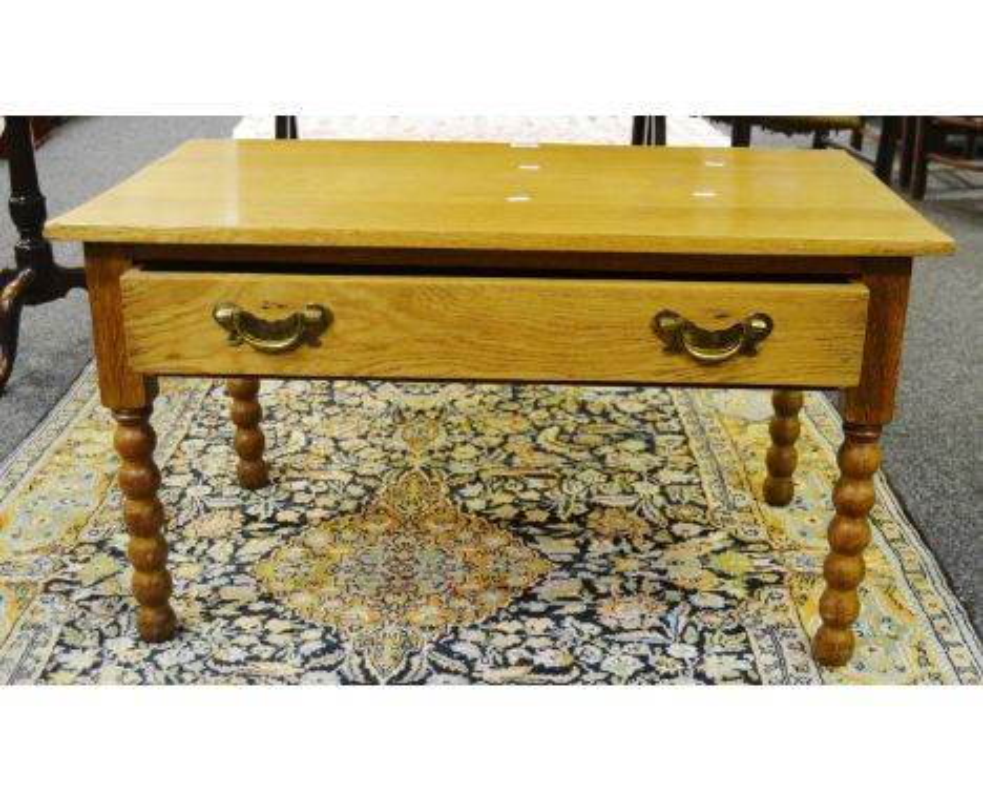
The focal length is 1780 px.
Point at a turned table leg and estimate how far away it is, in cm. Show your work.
Location: (860, 457)
Opposite edges: (826, 663), (897, 259)
Size in the image = sqrt((897 - 826)^2 + (663 - 259)^2) = 410 px
Physical size ≈ 41.9 cm
Depth = focal length * physical size / size in the image = 1780 * 41.9 / 410 = 181.9 cm
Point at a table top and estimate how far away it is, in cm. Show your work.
Location: (507, 198)
Opposite edges: (59, 217), (948, 242)
Size in the image = sqrt((948 - 59)^2 + (242 - 217)^2) = 889 px
Physical size ≈ 93.7 cm
Depth = focal length * physical size / size in the image = 1780 * 93.7 / 889 = 187.6 cm
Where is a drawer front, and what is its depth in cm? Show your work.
Location: (494, 326)
Opposite edges: (129, 320), (860, 333)
Size in the image = sqrt((860 - 129)^2 + (333 - 320)^2) = 731 px
Physical size ≈ 73.2 cm
Depth = focal length * physical size / size in the image = 1780 * 73.2 / 731 = 178.2 cm
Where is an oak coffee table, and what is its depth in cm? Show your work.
Location: (500, 293)
Opposite edges: (91, 286), (904, 299)
Size in the image = sqrt((904 - 91)^2 + (299 - 286)^2) = 813 px
Physical size ≈ 81.6 cm
Depth = focal length * physical size / size in the image = 1780 * 81.6 / 813 = 178.7 cm
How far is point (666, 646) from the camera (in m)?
1.952
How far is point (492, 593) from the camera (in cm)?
204.6
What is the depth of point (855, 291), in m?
1.758
